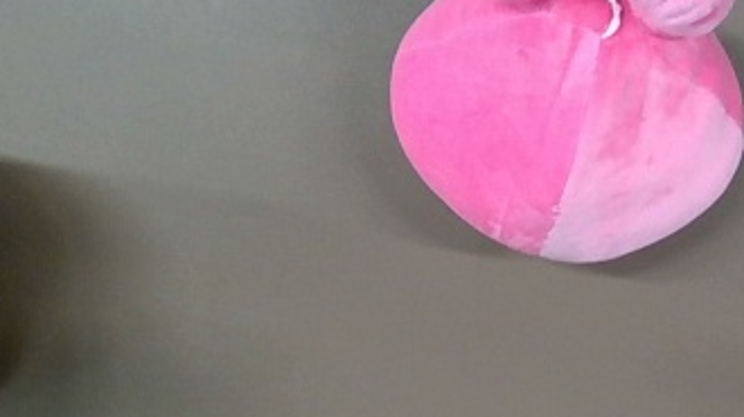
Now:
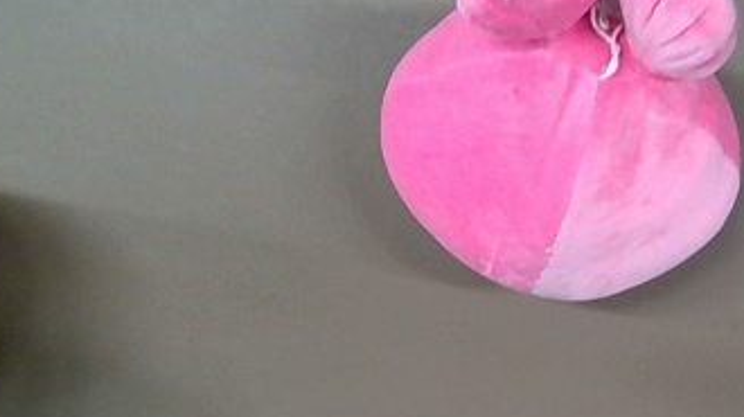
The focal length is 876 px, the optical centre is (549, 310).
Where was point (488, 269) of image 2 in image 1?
[496, 231]
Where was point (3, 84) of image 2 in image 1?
[25, 61]
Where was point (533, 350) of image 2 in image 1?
[543, 315]
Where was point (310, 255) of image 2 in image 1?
[324, 224]
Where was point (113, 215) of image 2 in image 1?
[133, 187]
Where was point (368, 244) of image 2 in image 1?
[381, 212]
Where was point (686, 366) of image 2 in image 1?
[694, 328]
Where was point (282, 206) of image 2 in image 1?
[297, 176]
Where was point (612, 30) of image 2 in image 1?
out of view
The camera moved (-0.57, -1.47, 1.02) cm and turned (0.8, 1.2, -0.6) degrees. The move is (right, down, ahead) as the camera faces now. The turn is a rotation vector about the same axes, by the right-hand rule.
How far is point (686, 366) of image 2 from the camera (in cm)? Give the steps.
Match in image 1: (694, 328)
Lens distortion: small
Corrected for the turn = (694, 328) rotated by (-0.8, -1.2, 0.6) degrees = (675, 342)
Shift in y = 342 − 366 = -24 px
Pixels from centre = 342 − 310 = 32 px
Depth = (focal length × move down − pixels from centre × move ahead) / shift = (876 × (-1.47) − 32 × 1.02) / (-24) = (-1287.72 − 32.64) / (-24) = -1320.36 / (-24) = 55.0 cm
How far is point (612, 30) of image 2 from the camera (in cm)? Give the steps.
Match in image 1: out of view, so can't triangulate
Estimated depth ≈ 36.9 cm
